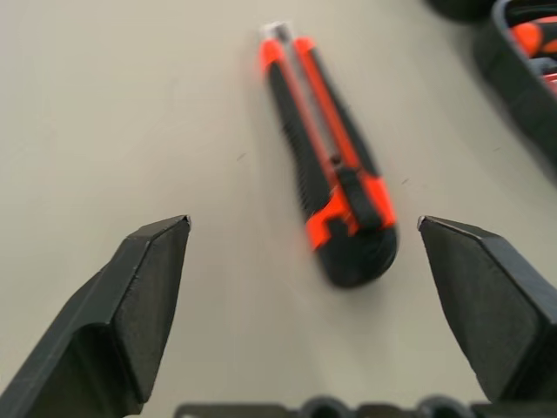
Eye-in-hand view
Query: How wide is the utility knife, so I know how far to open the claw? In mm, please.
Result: For the utility knife, the width is 35 millimeters.
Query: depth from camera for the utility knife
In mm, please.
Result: The depth of the utility knife is 151 millimeters.
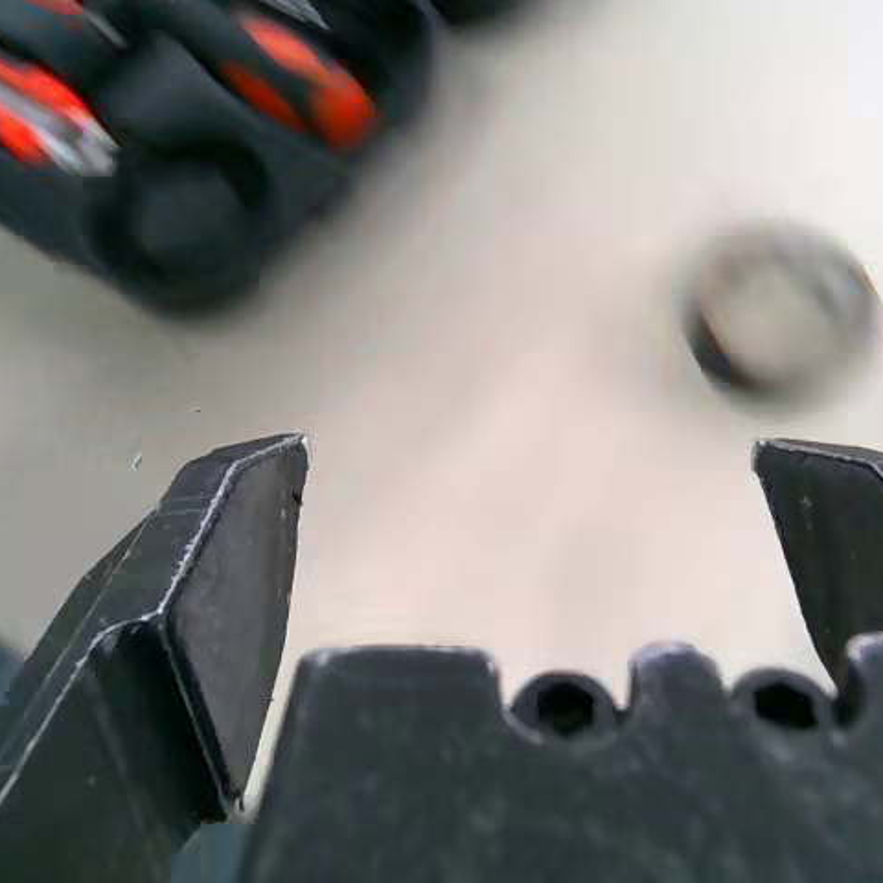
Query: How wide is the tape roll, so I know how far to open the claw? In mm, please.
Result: For the tape roll, the width is 57 millimeters.
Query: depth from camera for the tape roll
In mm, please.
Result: The depth of the tape roll is 223 millimeters.
